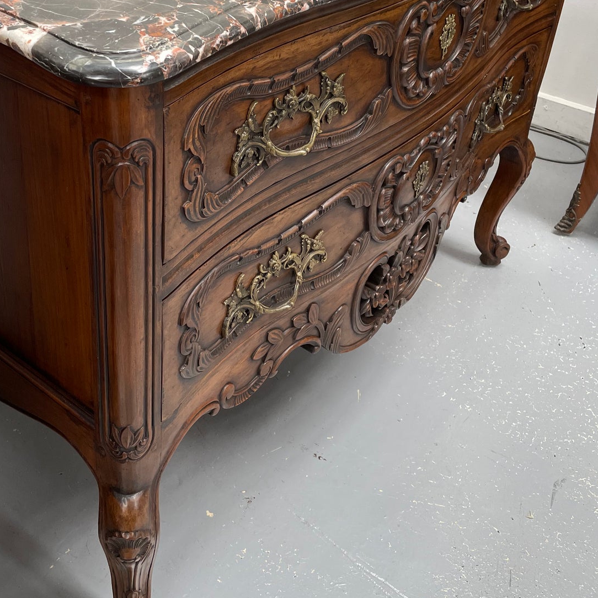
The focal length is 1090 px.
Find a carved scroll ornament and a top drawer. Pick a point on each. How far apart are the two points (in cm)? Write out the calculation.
Carved scroll ornament: pixel (264, 297), depth ≈ 176.7 cm
Top drawer: pixel (349, 80), depth ≈ 169.1 cm
Difference across the image ≈ 36.4 cm
Depth difference = 176.7 − 169.1 = 7.6 cm
Straight-line distance = √(difference across the image² + depth difference²) = √(36.4² + 7.6²) = 37.2 cm
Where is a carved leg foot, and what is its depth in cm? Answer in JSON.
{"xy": [129, 563], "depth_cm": 169.1}
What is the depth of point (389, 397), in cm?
243.7
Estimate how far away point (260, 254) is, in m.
1.70
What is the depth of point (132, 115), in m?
1.33
